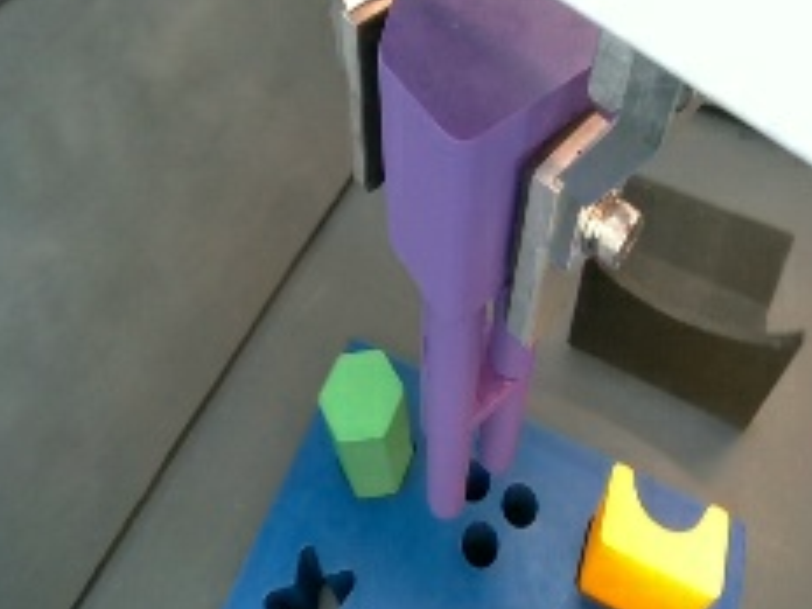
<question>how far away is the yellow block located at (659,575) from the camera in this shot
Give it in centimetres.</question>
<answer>About 21.9 cm from the camera.</answer>
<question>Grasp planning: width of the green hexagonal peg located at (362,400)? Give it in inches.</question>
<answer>I'd put it at 1.4 in.</answer>
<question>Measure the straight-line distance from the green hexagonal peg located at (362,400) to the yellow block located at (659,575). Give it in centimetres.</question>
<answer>Roughly 13.9 cm.</answer>
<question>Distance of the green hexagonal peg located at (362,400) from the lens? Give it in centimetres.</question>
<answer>Close to 25.9 cm.</answer>
